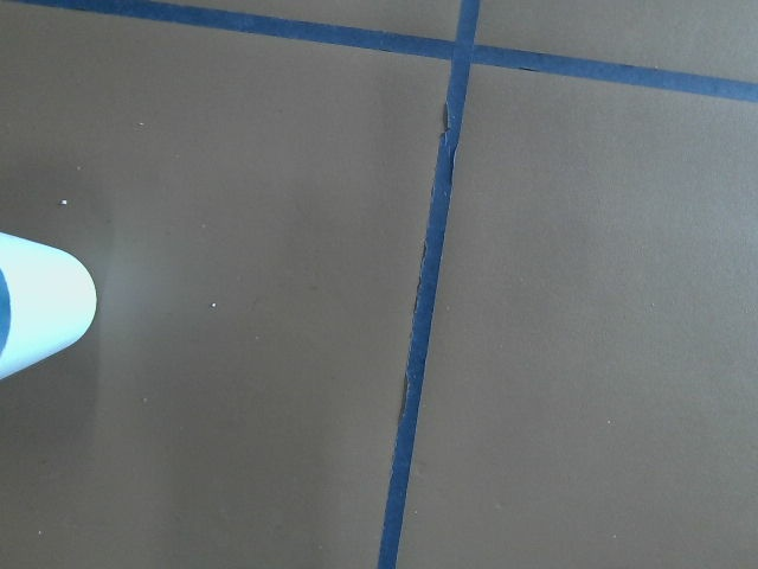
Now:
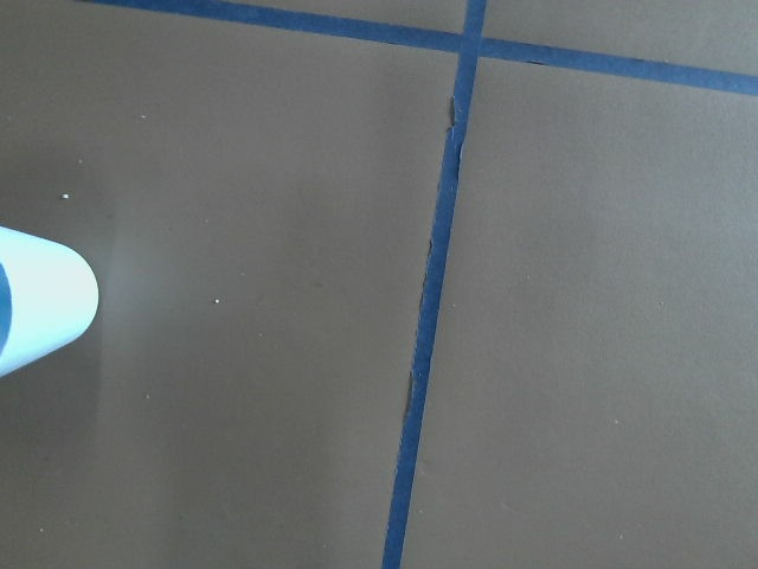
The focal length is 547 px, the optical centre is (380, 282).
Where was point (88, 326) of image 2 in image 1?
[86, 329]
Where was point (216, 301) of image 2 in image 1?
[212, 305]
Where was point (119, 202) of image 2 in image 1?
[117, 207]
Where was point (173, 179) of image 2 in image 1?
[170, 185]
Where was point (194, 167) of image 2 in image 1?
[191, 173]
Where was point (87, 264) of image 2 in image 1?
[84, 269]
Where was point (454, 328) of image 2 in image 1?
[448, 331]
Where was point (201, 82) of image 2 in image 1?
[198, 89]
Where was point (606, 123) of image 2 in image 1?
[597, 128]
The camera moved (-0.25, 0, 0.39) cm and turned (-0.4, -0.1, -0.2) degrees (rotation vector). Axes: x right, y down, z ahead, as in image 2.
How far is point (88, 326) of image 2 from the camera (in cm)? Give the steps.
Same point in image 1: (86, 329)
Lens distortion: small
Without the rotation = (86, 329) rotated by (0.4, 0.1, 0.2) degrees = (87, 324)
Parallax in y = 324 - 326 = -2 px, too small to triangulate
Estimated depth ≈ 30.3 cm
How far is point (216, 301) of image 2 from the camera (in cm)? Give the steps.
Same point in image 1: (212, 305)
Lens distortion: small
Without the rotation = (212, 305) rotated by (0.4, 0.1, 0.2) degrees = (213, 301)
Parallax in x = 213 - 216 = -3 px, too small to triangulate
Estimated depth ≈ 30.0 cm
